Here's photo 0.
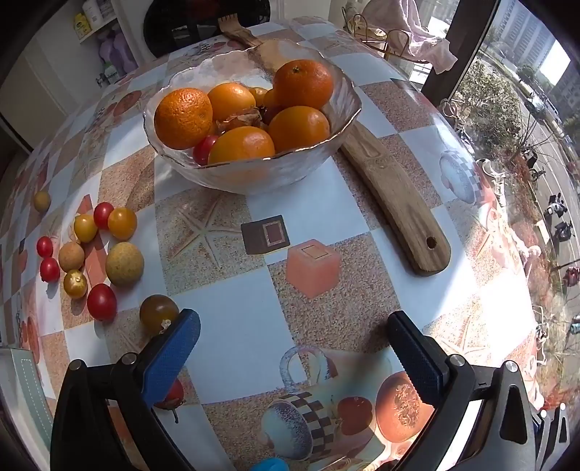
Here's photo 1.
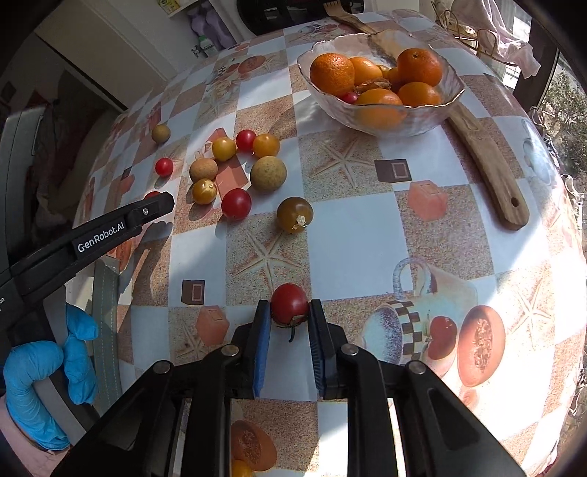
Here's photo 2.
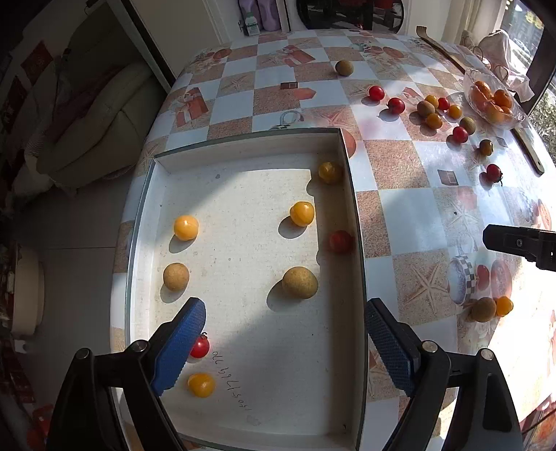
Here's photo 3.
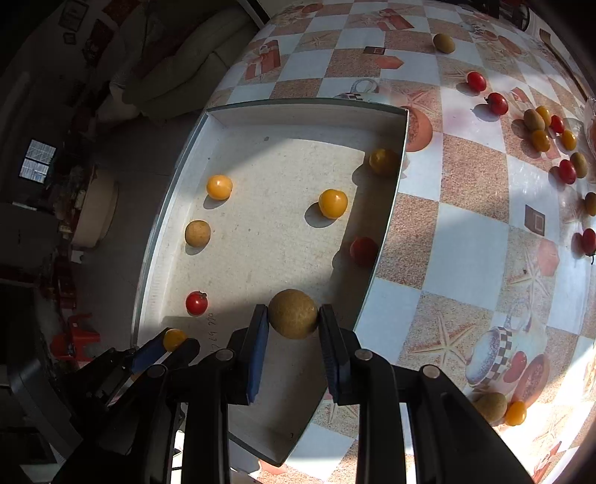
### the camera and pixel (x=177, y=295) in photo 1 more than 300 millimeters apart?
No

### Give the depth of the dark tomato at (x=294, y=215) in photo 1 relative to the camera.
133 millimeters

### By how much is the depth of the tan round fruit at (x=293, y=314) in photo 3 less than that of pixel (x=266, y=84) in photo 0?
43 millimeters

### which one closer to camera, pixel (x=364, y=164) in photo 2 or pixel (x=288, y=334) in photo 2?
Pixel (x=288, y=334) in photo 2

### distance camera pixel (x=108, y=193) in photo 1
273 millimeters

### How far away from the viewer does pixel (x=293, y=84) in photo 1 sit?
194 millimeters

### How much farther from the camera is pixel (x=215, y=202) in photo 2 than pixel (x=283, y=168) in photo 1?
74 millimeters

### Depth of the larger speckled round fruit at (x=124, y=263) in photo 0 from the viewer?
100 millimeters

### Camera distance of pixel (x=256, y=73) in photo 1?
221 millimeters

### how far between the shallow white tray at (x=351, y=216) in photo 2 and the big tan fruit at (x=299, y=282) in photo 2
69 millimeters

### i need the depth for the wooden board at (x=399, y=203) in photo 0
121 millimeters

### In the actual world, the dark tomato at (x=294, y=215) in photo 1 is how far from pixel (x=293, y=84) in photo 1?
167 millimeters

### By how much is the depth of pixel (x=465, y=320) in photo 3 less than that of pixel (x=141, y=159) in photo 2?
154 millimeters

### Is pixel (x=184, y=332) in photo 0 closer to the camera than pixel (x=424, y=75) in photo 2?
Yes

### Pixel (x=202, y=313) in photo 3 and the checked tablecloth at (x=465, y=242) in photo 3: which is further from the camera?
Pixel (x=202, y=313) in photo 3

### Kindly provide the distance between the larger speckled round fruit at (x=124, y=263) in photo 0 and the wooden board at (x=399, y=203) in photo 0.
163 millimeters

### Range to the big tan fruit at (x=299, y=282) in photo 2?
161 millimeters

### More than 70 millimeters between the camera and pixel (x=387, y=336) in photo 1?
Yes

